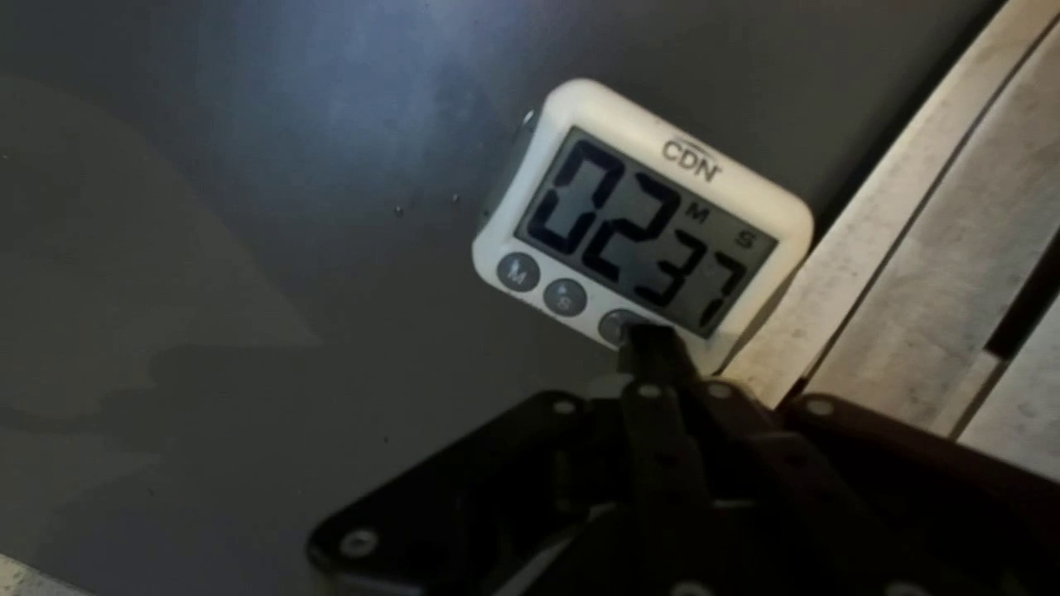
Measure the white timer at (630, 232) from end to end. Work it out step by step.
Physical span ≈ 7.9 cm
Endpoints: (510, 164), (762, 307)
Apparent span = sqrt((762 - 510)^2 + (307 - 164)^2) = 290 px
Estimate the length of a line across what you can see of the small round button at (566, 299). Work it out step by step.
Physical span ≈ 1.2 cm
Endpoints: (550, 283), (579, 312)
Apparent span = sqrt((579 - 550)^2 + (312 - 283)^2) = 41 px
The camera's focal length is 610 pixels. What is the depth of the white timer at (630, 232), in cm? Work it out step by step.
Depth = focal length * physical span / apparent span = 610 * 7.9 / 290 = 16.6 cm
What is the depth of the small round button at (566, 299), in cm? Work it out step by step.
Depth = focal length * physical span / apparent span = 610 * 1.2 / 41 = 17.9 cm
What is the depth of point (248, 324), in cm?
21.3
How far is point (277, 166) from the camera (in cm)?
19.4
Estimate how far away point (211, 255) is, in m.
0.21
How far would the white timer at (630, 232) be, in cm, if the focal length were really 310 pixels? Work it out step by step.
Depth = focal length * physical span / apparent span = 310 * 7.9 / 290 = 8.4 cm
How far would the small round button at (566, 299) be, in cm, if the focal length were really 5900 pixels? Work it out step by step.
Depth = focal length * physical span / apparent span = 5900 * 1.2 / 41 = 172.7 cm
